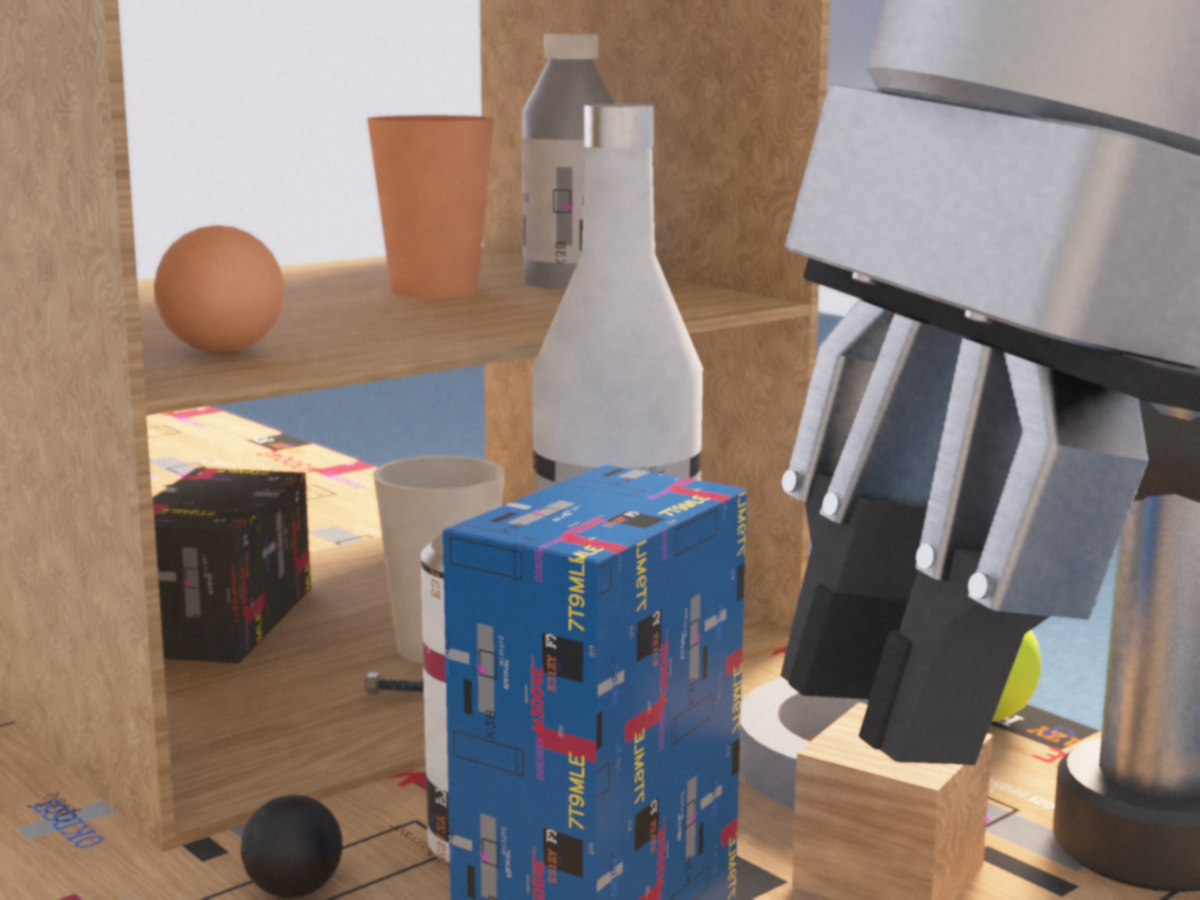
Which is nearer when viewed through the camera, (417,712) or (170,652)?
(417,712)

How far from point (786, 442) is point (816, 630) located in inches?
22.50

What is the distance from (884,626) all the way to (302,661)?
1.907 feet

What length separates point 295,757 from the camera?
2.467ft

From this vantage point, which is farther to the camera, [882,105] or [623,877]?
[623,877]

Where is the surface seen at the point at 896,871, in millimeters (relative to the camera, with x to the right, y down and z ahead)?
(114, 162, 623)

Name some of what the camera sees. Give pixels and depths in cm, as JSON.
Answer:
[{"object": "block", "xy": [885, 820], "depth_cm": 62.1}, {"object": "ball", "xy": [219, 289], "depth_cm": 69.4}]

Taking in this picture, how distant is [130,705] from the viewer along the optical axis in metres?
0.680

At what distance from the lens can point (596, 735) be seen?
528 millimetres

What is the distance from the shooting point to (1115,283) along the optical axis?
0.264m

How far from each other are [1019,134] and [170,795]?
0.511 meters

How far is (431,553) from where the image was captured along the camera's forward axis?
0.639 m

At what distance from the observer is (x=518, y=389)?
1081 millimetres

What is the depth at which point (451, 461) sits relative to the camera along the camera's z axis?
2.926 feet

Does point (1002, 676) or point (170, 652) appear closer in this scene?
point (1002, 676)

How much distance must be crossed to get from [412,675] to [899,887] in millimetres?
313

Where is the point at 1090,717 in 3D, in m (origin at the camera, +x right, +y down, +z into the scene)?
(0.830, 0.452, 2.747)

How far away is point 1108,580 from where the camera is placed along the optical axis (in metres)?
3.431
